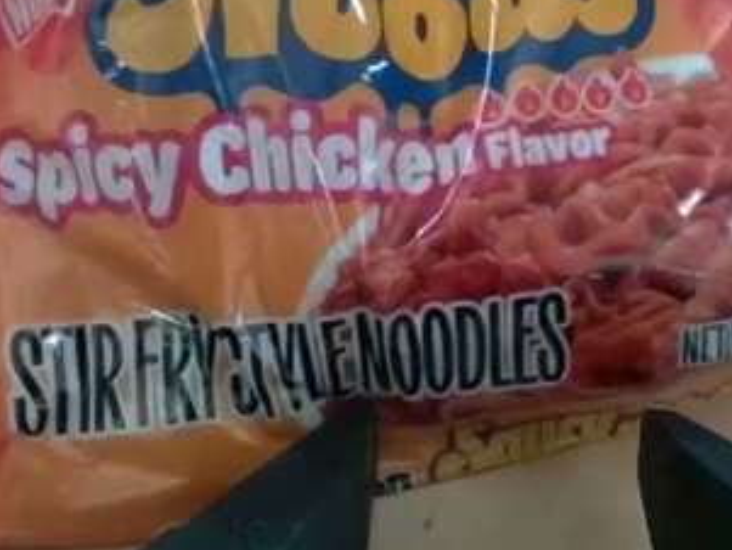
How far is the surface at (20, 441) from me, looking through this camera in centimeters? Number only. 9.9
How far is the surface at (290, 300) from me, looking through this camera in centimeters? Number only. 10.0
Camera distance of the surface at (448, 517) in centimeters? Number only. 10.5
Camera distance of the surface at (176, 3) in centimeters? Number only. 10.1
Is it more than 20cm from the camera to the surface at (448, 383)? No.
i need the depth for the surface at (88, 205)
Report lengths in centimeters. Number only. 10.0
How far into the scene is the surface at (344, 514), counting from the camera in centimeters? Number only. 8.4
